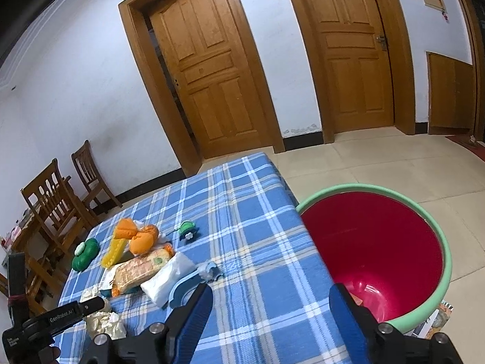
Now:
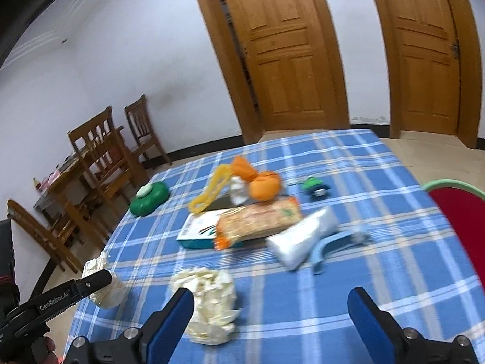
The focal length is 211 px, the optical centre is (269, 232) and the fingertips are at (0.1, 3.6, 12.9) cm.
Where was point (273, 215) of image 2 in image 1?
[148, 265]
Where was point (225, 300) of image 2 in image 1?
[114, 334]
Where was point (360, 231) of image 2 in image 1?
[205, 269]
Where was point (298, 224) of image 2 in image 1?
[160, 270]
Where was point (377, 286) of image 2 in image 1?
[219, 317]
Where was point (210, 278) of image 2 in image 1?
[107, 319]
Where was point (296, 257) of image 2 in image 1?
[159, 297]
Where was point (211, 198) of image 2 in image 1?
[117, 254]
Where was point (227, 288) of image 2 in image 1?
[115, 325]
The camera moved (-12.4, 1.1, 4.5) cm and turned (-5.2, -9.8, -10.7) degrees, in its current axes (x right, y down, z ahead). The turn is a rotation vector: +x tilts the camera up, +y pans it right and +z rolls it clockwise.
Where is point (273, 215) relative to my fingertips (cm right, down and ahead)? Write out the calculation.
Same point in image 1: (148, 265)
Lens distortion: too large to triangulate
Estimated depth ≈ 22.4 cm
Right of the camera = (x − centre x) × depth / focal length = (273 − 269) × 22.4 / 211 = 0.4 cm
Down from the camera = (y − centre y) × depth / focal length = (215 − 232) × 22.4 / 211 = -1.8 cm
Offset = (right, down, depth) − fingertips = (0.4, -1.8, 22.4) − (0.1, 3.6, 12.9) = (0.3, -5.4, 9.5) cm
Between the fingers? no
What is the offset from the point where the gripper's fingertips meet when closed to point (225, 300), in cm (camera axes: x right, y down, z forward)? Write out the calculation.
Same point in image 1: (114, 334)
Lens distortion: too large to triangulate
Estimated depth ≈ 16.4 cm
Right of the camera ≈ -3.7 cm
Down from the camera ≈ 5.6 cm
Offset = (right, down, depth) − fingertips = (-3.7, 5.6, 16.4) − (0.1, 3.6, 12.9) = (-3.8, 2.0, 3.5) cm
Between the fingers? no
